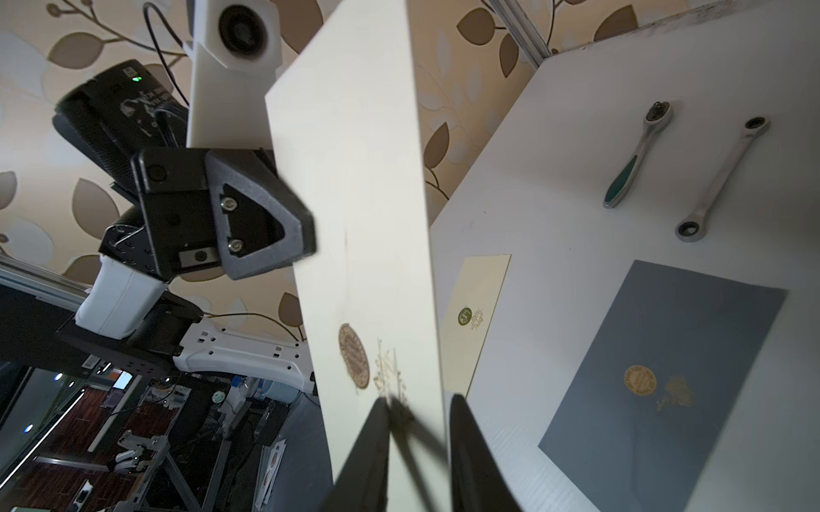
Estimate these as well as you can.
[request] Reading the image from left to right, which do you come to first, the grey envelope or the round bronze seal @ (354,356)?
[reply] the round bronze seal
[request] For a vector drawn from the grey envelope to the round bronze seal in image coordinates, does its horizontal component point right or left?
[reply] left
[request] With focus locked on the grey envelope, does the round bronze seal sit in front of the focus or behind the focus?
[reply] in front of the focus
